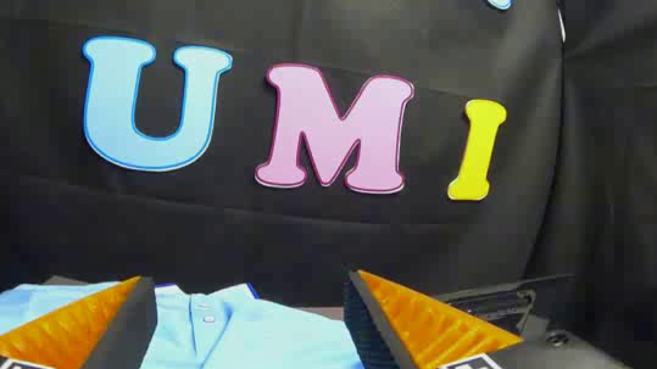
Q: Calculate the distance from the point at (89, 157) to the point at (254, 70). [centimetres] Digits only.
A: 50
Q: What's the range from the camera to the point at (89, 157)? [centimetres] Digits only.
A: 86
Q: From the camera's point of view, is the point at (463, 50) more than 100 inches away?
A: No
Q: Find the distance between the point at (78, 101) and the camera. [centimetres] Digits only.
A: 83
